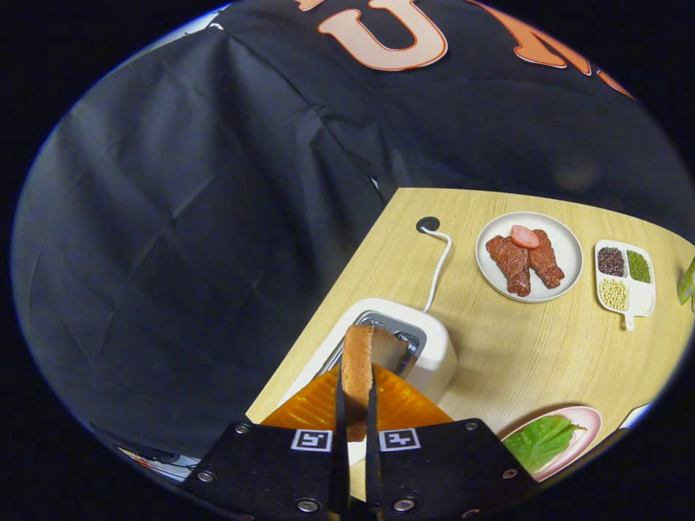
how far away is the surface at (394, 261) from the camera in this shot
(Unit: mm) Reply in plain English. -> Close to 512 millimeters.
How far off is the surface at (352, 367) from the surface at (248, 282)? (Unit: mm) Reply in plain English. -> 736 millimeters
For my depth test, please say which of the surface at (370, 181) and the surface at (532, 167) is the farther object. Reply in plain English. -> The surface at (370, 181), by depth.
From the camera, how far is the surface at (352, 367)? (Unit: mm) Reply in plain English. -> Roughly 122 millimeters from the viewpoint.
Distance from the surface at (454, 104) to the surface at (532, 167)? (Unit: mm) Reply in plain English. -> Straight line: 280 millimeters.
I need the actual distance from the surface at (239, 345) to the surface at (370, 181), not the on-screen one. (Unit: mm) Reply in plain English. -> approx 897 millimeters
